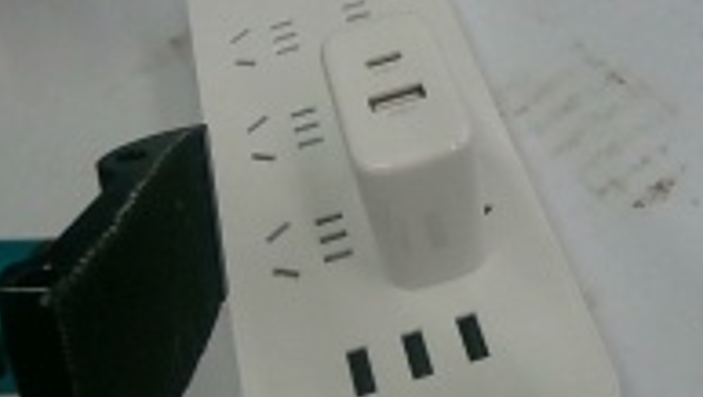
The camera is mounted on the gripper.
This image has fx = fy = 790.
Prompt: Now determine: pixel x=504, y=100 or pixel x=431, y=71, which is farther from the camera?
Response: Pixel x=504, y=100

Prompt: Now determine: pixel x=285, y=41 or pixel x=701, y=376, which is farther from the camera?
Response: Pixel x=285, y=41

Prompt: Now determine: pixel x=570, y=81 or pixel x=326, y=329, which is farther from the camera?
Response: Pixel x=570, y=81

